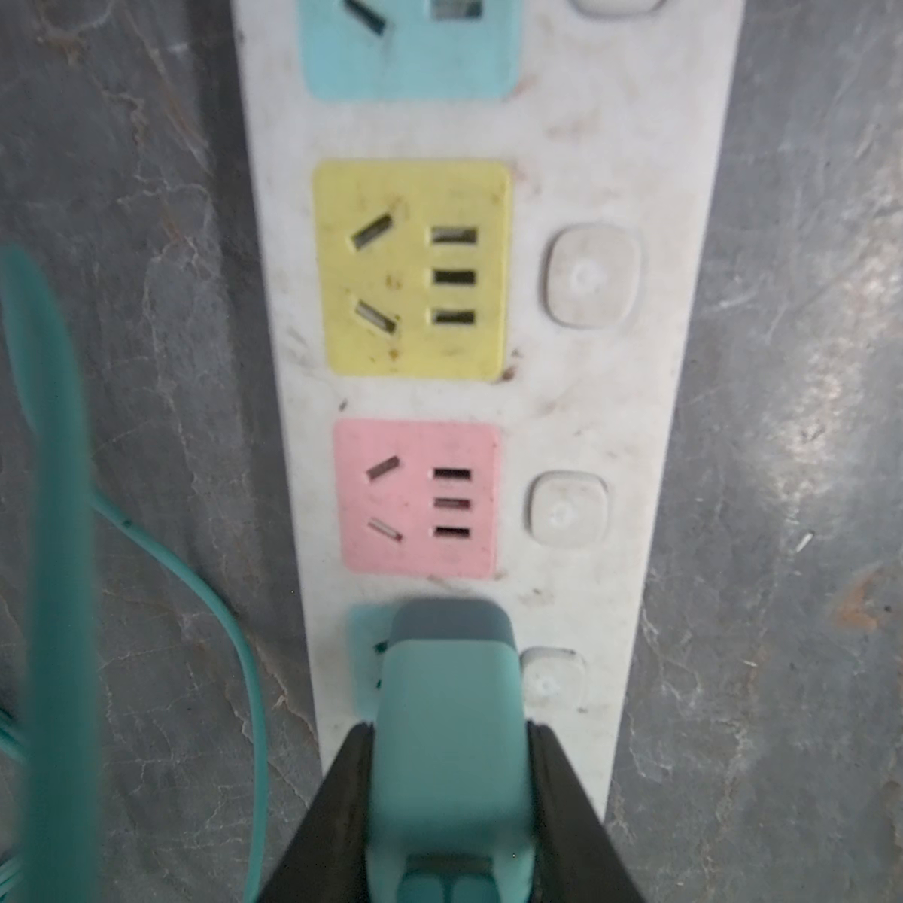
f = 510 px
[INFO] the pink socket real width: 3.3 cm
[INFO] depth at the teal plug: 9.0 cm
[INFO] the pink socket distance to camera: 10.5 cm
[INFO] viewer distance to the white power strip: 9.4 cm
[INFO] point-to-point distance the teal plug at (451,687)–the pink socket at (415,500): 3.4 cm
